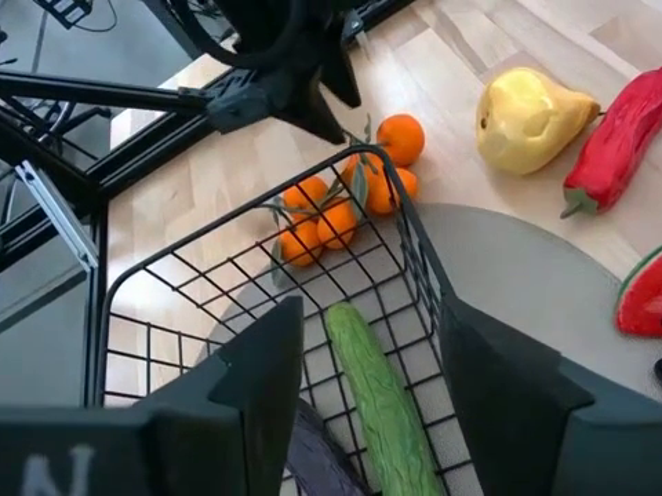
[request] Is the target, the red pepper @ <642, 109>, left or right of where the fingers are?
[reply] Right.
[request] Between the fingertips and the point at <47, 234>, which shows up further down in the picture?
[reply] The fingertips.
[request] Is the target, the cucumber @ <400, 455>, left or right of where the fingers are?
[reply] Right.
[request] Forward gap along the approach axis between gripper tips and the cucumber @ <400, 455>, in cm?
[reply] Approximately 11.5cm.
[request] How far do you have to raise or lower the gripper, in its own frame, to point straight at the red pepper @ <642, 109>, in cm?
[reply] Up: 3.8cm.
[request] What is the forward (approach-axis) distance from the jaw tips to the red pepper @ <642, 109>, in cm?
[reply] Approximately 23.5cm.
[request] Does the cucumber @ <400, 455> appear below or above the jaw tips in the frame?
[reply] Below.
